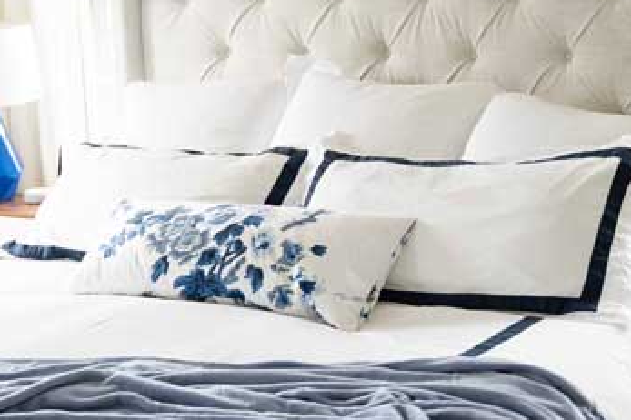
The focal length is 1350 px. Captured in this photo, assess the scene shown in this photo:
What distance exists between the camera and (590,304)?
269 centimetres

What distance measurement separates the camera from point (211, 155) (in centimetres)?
342

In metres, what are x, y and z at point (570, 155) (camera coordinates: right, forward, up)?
(0.56, 2.95, 0.12)

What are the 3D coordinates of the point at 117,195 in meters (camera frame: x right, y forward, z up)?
(-0.49, 3.41, 0.04)

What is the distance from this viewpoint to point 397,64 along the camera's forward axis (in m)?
3.64

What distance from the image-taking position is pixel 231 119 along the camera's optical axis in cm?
363

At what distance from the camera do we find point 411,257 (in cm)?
287

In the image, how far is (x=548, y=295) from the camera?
2.72 m

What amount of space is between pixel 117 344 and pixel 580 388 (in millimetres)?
905

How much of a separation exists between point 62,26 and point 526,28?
1.70 meters

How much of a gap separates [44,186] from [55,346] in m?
2.06

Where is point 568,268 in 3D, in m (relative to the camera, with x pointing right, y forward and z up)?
(0.52, 2.74, -0.12)

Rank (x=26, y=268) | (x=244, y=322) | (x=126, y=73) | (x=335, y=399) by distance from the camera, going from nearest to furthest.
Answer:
(x=335, y=399)
(x=244, y=322)
(x=26, y=268)
(x=126, y=73)

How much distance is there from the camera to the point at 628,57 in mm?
3313

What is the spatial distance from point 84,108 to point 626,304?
91.1 inches

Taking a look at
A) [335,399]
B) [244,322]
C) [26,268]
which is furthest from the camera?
[26,268]

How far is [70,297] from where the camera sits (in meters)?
3.06

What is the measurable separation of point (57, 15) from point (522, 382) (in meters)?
2.72

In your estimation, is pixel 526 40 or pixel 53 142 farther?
pixel 53 142

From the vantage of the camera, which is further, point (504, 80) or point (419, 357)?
point (504, 80)

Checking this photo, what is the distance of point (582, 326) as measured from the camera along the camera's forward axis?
8.55ft

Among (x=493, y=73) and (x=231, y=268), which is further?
(x=493, y=73)

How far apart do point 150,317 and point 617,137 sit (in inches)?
44.8
